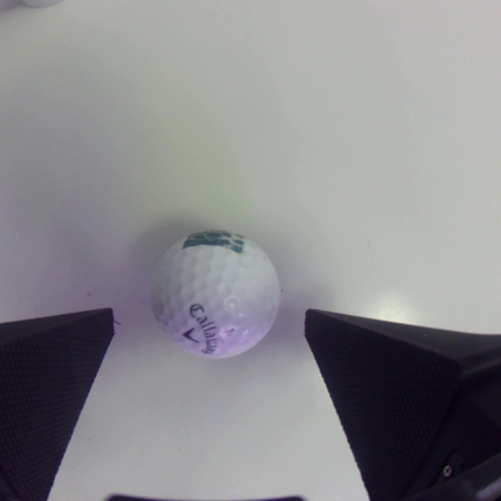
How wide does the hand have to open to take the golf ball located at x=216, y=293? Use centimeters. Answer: 4.1 centimeters
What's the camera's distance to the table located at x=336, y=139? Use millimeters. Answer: 131 millimeters
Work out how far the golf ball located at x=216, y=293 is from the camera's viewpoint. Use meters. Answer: 0.088 meters
